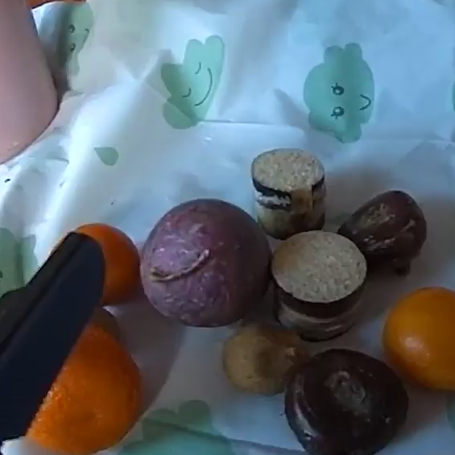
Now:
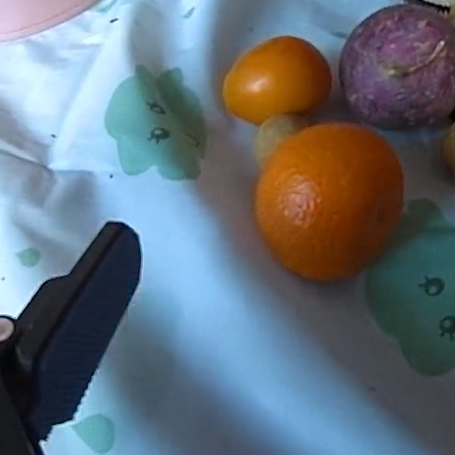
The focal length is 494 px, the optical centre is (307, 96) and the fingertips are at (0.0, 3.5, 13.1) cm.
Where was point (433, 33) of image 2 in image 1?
[203, 240]
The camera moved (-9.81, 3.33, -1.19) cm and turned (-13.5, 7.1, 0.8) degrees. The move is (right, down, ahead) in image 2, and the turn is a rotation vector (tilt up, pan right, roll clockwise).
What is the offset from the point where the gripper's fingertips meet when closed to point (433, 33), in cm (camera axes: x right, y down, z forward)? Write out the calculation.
Same point in image 1: (203, 240)
Lens distortion: small
Without the rotation = (203, 240) rotated by (13.5, -7.1, -0.8) degrees = (144, 124)
Disparity in x = 144 - 433 = -289 px
Pixels from centre = 144 - 307 = -163 px
Depth = (focal length * move right - pixels from centre * move ahead) / disparity = (494 * (-9.81) - (-163) * (-1.19)) / (-289) = (-4846.14 - 193.97) / (-289) = -5040.11 / (-289) = 17.4 cm
Right of the camera: about 4.6 cm
Down from the camera: about -2.3 cm
Offset = (right, down, depth) - fingertips = (4.6, -2.3, 17.4) - (0.0, 3.5, 13.1) = (4.6, -5.8, 4.3) cm
If I closed now, would that point be between the fingertips? no
